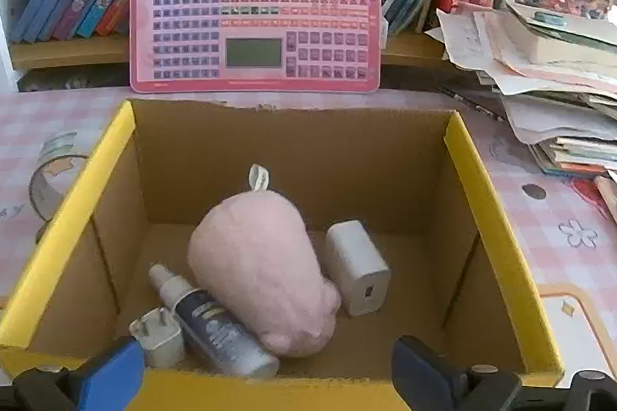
The bottle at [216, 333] is the target. Which way does the box at [403, 172] have to move in the image to reach it, right or left?
1: left
2: right
1
Look at the plush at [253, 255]: is the box at [403, 172] to its left or its right in the photo?
1: right
2: left
1
The direction from the bottle to the plush in the image: down or up?
1: up
2: down
1
